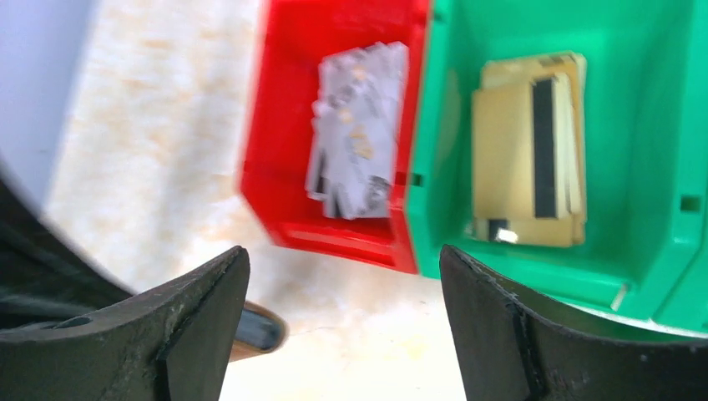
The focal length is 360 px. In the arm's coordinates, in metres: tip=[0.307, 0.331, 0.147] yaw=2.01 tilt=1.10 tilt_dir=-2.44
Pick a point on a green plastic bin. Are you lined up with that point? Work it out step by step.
Green plastic bin: pixel (640, 38)
Where the gripper would land, going straight down: (405, 257)
Gap right in the picture ≈ 0.135 m
Gap up in the picture ≈ 0.125 m
Picture right, in the arm's axes = (cos(yaw), sin(yaw)) = (cos(2.01), sin(2.01)) = (-0.425, 0.905)
Picture up, in the arm's axes = (-sin(yaw), cos(yaw)) = (-0.905, -0.425)
Move = gap right × picture right + gap up × picture up = 0.135 × (-0.425, 0.905) + 0.125 × (-0.905, -0.425) = (-0.171, 0.069) m
Goal = tip + move = (0.307, 0.331) + (-0.171, 0.069) = (0.136, 0.400) m
Distance to move = √((-0.171)² + 0.069²) = 0.184 m
Lined up (within 0.02 m)? 0.184 ≥ 0.02, so no
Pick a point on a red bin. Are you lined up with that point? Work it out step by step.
Red bin: pixel (316, 28)
Where the gripper would land, going straight down: (405, 257)
Gap right in the picture ≈ -0.060 m
Gap up in the picture ≈ 0.163 m
Picture right, in the arm's axes = (cos(yaw), sin(yaw)) = (cos(2.01), sin(2.01)) = (-0.425, 0.905)
Picture up, in the arm's axes = (-sin(yaw), cos(yaw)) = (-0.905, -0.425)
Move = gap right × picture right + gap up × picture up = -0.060 × (-0.425, 0.905) + 0.163 × (-0.905, -0.425) = (-0.122, -0.124) m
Goal = tip + move = (0.307, 0.331) + (-0.122, -0.124) = (0.185, 0.207) m
Distance to move = √((-0.122)² + (-0.124)²) = 0.174 m
Lined up (within 0.02 m)? 0.174 ≥ 0.02, so no
